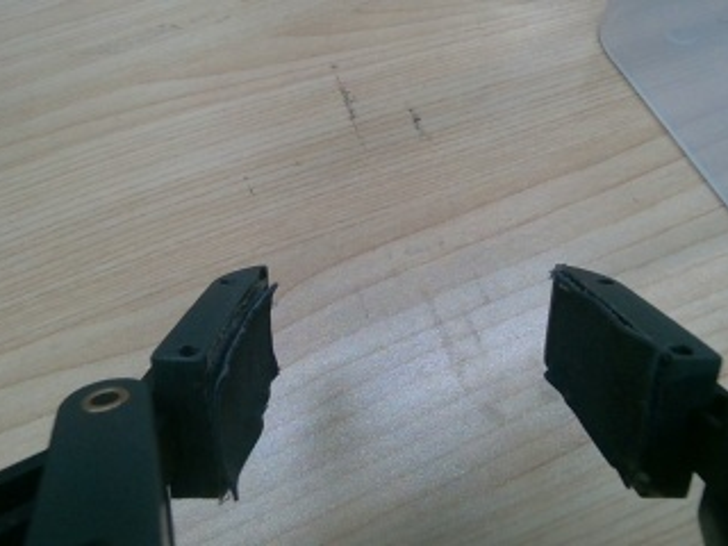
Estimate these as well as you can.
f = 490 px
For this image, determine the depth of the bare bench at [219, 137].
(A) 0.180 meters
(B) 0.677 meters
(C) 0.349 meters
A
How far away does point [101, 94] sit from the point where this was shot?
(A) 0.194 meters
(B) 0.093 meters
A
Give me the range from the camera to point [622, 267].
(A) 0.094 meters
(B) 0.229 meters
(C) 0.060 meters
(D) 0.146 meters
D
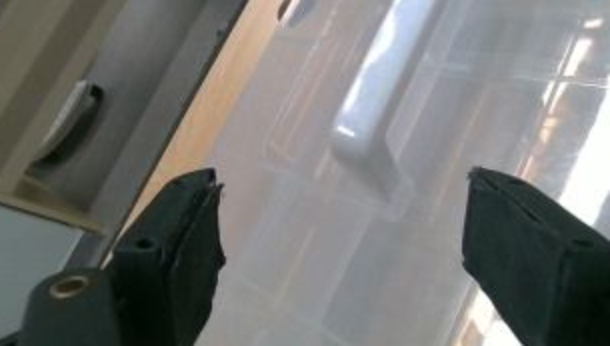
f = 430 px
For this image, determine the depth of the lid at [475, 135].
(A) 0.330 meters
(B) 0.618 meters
A
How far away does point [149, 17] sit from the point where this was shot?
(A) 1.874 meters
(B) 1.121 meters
A
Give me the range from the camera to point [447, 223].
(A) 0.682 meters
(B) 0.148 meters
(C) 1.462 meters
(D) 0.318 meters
D
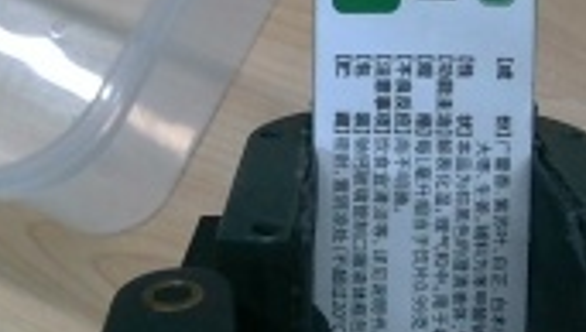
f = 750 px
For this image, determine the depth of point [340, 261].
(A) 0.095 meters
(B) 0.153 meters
A
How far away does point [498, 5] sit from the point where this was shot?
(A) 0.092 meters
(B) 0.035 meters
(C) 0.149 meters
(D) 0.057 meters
A
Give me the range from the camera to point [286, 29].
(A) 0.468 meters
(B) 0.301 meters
B
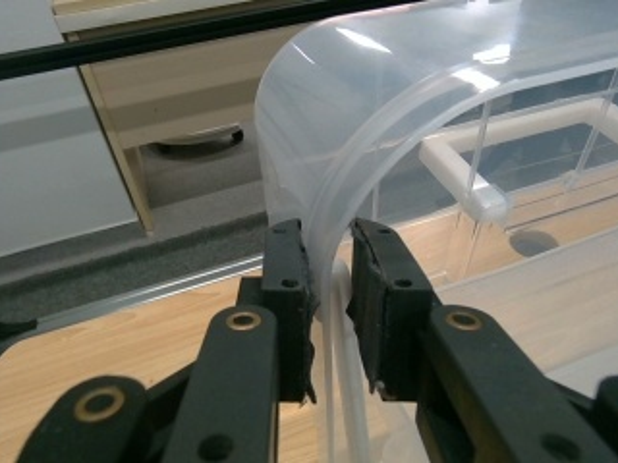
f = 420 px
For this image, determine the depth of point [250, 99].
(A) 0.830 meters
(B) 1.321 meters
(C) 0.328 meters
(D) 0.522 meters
B
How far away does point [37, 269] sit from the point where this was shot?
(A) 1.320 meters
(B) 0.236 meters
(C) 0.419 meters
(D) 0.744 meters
A
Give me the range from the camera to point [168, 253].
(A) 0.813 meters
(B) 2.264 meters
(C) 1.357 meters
C
